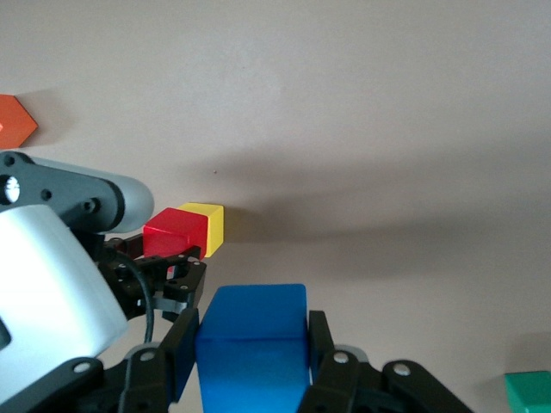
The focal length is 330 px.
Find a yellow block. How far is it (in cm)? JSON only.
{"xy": [211, 211], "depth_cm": 38.6}
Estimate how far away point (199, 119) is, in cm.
38.9
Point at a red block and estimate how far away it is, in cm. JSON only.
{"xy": [173, 231], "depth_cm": 32.0}
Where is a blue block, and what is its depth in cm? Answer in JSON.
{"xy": [251, 340], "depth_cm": 13.6}
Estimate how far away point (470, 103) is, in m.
0.336
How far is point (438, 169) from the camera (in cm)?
35.8
